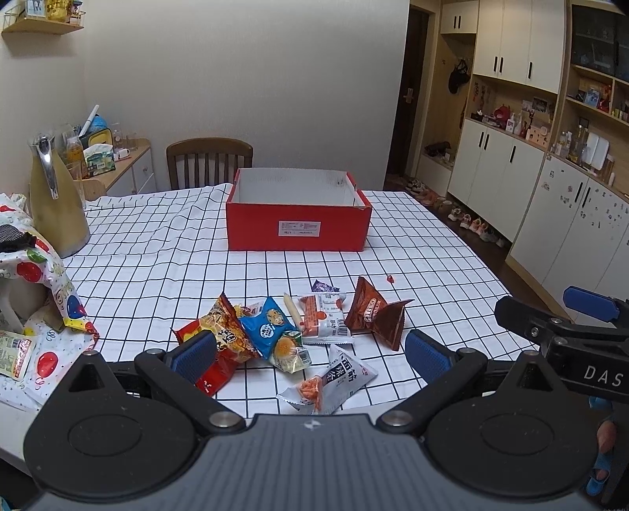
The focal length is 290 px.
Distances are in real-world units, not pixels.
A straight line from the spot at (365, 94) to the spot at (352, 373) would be 140.0cm long.
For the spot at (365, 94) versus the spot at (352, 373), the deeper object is the spot at (365, 94).
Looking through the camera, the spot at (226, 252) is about 56.8cm away.
